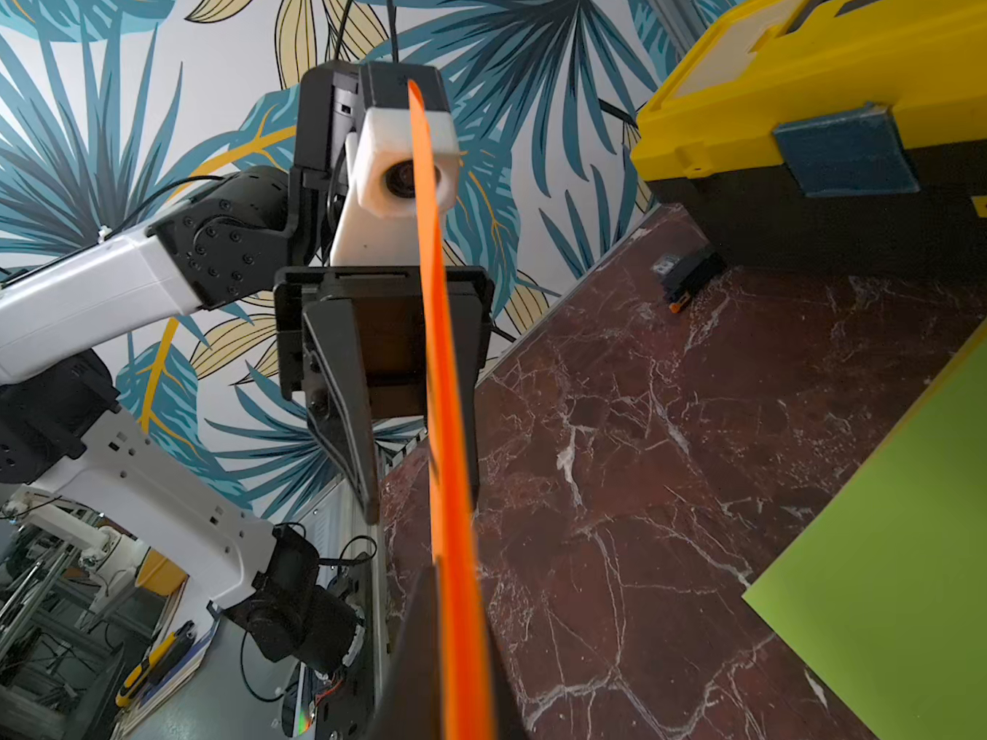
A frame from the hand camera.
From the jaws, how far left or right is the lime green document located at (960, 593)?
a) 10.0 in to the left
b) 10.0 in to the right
b)
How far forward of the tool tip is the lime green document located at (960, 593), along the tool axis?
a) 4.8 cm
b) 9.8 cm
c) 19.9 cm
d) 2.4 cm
b)
